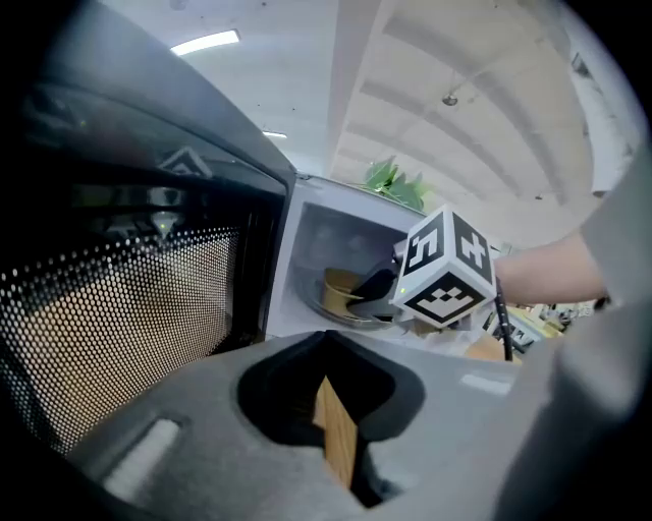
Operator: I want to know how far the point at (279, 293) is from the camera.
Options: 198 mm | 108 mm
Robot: 198 mm
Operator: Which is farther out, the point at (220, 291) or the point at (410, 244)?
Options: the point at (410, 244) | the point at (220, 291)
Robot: the point at (410, 244)
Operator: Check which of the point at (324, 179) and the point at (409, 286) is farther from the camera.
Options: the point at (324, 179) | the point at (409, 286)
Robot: the point at (324, 179)
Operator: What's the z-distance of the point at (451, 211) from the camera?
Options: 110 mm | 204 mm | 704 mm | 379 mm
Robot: 110 mm
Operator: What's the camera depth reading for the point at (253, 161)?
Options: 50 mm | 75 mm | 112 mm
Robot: 75 mm
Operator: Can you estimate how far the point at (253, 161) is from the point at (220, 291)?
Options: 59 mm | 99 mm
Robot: 99 mm
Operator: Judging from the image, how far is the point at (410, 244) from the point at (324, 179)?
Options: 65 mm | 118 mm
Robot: 118 mm
